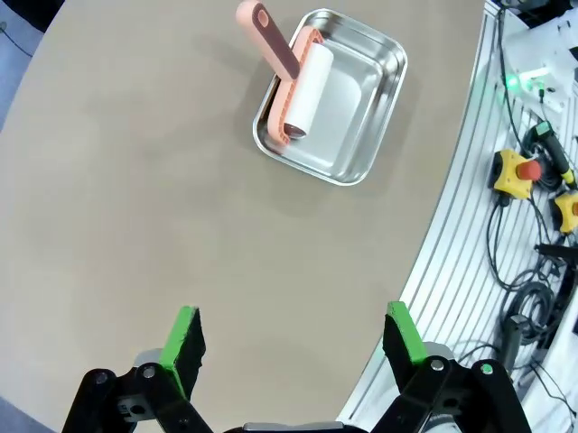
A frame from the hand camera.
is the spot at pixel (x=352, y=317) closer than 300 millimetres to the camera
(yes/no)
No.
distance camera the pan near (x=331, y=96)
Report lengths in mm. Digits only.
373
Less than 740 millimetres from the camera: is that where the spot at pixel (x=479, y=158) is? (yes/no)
Yes.
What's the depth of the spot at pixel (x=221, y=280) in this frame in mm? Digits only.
373
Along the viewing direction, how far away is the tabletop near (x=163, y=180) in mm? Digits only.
356
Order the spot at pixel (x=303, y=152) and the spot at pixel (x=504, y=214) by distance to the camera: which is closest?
spot at pixel (x=303, y=152)
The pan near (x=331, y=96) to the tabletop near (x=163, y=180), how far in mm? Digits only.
221
